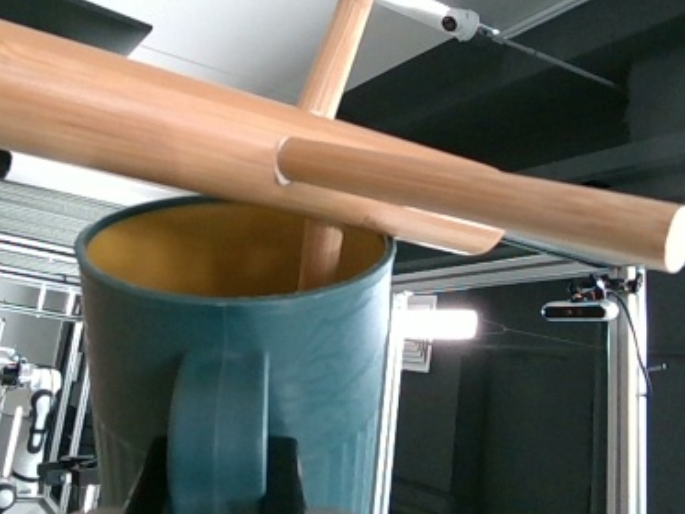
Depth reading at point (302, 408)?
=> The camera sees point (302, 408) at a depth of 6 inches.
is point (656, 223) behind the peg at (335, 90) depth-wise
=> No.
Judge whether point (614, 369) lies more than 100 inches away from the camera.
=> No.
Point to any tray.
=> I can't find the tray in this picture.
